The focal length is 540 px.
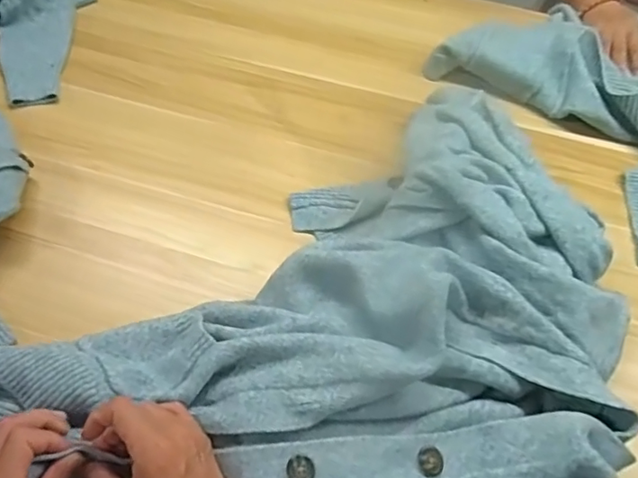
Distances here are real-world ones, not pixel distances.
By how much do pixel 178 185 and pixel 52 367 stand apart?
29.4 centimetres

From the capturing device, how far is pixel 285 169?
28.19 inches

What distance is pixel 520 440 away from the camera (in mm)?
490

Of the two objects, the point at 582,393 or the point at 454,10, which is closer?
the point at 582,393

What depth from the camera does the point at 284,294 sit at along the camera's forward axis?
1.778 ft

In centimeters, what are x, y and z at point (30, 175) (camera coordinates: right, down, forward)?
(-34.6, -7.7, 59.6)

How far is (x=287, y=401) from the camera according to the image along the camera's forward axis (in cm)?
45.8

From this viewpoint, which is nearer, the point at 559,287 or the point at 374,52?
the point at 559,287

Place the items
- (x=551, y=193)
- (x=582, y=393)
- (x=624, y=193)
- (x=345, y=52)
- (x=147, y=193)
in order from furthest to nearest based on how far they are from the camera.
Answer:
(x=345, y=52) > (x=624, y=193) > (x=147, y=193) > (x=551, y=193) > (x=582, y=393)

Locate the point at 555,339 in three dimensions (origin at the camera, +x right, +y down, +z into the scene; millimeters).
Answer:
(208, 88, 521)

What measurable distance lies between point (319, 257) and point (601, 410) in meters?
0.279

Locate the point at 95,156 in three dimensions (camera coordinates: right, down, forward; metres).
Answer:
(-0.294, -0.109, 0.663)

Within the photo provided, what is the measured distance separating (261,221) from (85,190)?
22.0 centimetres

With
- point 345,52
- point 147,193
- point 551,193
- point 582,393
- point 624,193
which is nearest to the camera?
point 582,393

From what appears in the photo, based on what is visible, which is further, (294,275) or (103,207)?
(103,207)

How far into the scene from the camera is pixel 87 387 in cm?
45.0

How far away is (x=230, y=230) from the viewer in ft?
2.131

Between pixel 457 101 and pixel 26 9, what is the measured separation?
0.639 m

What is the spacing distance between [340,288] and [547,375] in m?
0.194

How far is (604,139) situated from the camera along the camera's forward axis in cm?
80.7

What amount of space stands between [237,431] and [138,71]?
1.738 feet

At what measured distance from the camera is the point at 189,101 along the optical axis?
74.4 centimetres

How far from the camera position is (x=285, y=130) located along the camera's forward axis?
29.54 inches
